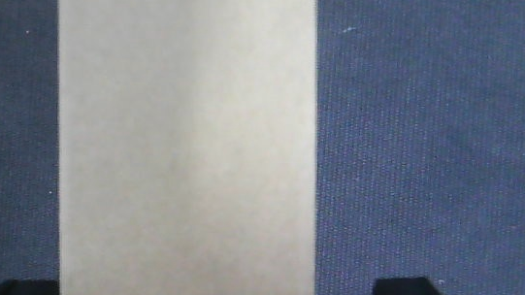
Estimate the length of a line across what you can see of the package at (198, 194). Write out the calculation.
True size ≈ 5.0 cm
Edges: (59, 194), (314, 194)
Size in the image = 314 - 59 = 255 px
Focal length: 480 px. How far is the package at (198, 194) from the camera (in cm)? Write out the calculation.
Depth = focal length × true size / size in the image = 480 × 5.0 / 255 = 9.4 cm
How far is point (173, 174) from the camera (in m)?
0.093
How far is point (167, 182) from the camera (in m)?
0.093
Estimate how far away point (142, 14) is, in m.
0.095
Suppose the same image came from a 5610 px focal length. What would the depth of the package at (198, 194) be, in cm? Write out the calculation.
Depth = focal length × true size / size in the image = 5610 × 5.0 / 255 = 110.0 cm
